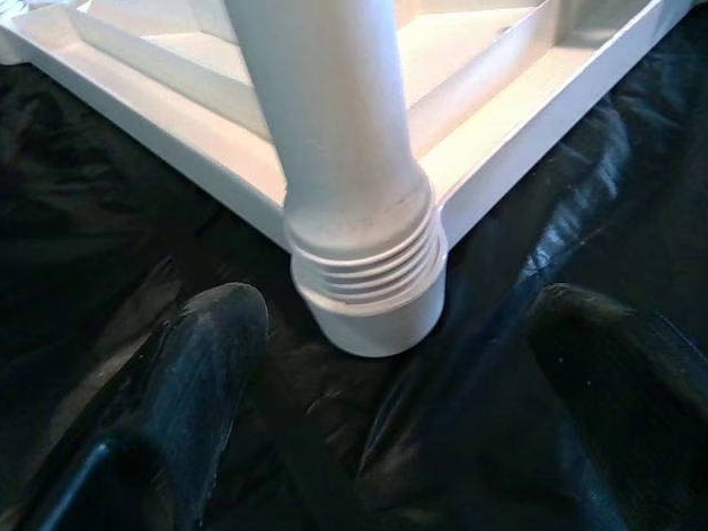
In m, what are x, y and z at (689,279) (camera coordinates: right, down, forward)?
(0.118, 0.005, 0.159)

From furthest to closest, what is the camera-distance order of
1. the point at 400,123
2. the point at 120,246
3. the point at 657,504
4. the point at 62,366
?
the point at 120,246, the point at 62,366, the point at 400,123, the point at 657,504

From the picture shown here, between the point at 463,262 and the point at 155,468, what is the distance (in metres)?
0.141

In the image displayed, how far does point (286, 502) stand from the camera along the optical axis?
5.37 inches

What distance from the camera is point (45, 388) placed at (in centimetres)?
18.2

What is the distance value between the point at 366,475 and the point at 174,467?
3.41 inches

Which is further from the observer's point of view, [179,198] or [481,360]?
[179,198]

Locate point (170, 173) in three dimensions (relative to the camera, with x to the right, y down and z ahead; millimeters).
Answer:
(-102, -52, 257)

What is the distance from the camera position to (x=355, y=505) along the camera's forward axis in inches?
5.21

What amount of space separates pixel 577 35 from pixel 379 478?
0.887 ft

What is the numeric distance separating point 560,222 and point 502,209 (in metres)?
0.024

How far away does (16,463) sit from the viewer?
162 mm

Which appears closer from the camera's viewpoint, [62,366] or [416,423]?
[416,423]

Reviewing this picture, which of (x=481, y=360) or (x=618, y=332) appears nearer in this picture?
(x=618, y=332)

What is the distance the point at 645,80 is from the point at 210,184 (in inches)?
8.95

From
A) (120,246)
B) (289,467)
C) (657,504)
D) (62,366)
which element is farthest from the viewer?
(120,246)

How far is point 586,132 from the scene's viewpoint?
0.712 feet

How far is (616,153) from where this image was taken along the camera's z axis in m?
0.205

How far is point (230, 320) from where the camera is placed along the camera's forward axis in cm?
8.3

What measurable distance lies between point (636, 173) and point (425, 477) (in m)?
0.156

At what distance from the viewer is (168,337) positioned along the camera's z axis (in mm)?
69

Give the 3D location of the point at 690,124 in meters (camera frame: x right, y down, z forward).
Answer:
(0.155, -0.065, 0.209)

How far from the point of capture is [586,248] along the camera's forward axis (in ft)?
0.574
